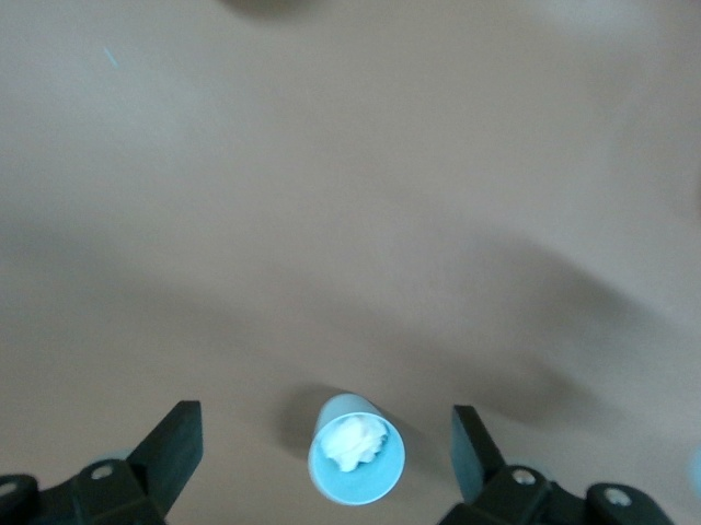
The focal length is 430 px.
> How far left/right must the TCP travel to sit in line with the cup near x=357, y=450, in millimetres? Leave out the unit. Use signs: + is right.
+13
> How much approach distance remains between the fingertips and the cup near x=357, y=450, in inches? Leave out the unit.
8.4
